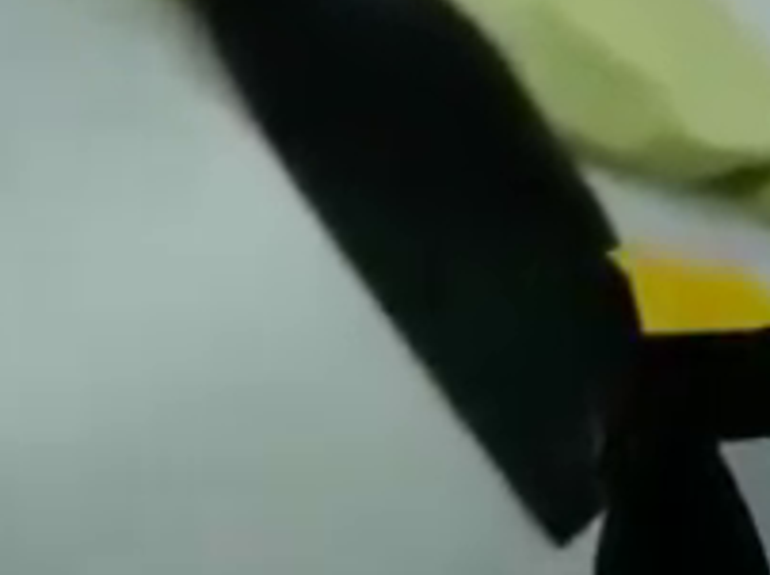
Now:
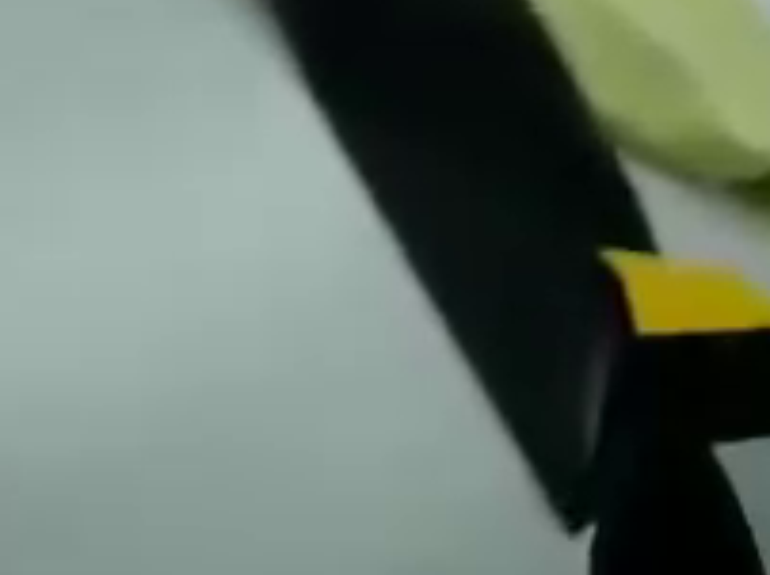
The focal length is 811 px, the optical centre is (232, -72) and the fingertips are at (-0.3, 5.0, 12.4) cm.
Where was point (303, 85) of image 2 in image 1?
[253, 127]
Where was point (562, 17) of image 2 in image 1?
[512, 35]
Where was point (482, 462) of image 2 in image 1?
[459, 481]
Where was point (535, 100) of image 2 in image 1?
[488, 123]
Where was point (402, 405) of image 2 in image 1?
[375, 429]
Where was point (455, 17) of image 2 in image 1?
[402, 47]
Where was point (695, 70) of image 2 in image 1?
[654, 74]
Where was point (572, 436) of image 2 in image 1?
[574, 440]
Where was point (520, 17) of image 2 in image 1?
[468, 39]
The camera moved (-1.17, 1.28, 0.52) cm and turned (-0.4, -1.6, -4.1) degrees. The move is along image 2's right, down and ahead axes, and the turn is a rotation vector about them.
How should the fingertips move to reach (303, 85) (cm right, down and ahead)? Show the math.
In image 1: (253, 127)
Lens distortion: small
With the camera's turn undone = (253, 127) rotated by (0.4, 1.6, 4.1) degrees = (262, 123)
Parallax in x = 262 - 303 = -41 px
Pixels from centre = 262 - 232 = 30 px
Depth = (focal length * move right - pixels from centre * move ahead) / parallax = (811 * (-1.17) - 30 * 0.52) / (-41) = (-948.87 - 15.6) / (-41) = -964.47 / (-41) = 23.5 cm
Right of the camera = (x - centre x) * depth / focal length = (303 - 232) * 23.5 / 811 = 2.1 cm
Down from the camera = (y - centre y) * depth / focal length = (85 - (-72)) * 23.5 / 811 = 4.5 cm
Offset = (right, down, depth) - fingertips = (2.1, 4.5, 23.5) - (-0.3, 5.0, 12.4) = (2.4, -0.5, 11.1) cm
Between the fingers? no
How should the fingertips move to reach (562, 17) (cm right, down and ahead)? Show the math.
In image 1: (512, 35)
Lens distortion: too large to triangulate
Depth ≈ 28.4 cm
Right of the camera ≈ 12.3 cm
Down from the camera ≈ 3.3 cm
Offset = (right, down, depth) - fingertips = (12.3, 3.3, 28.4) - (-0.3, 5.0, 12.4) = (12.6, -1.7, 16.0) cm
Between the fingers? no
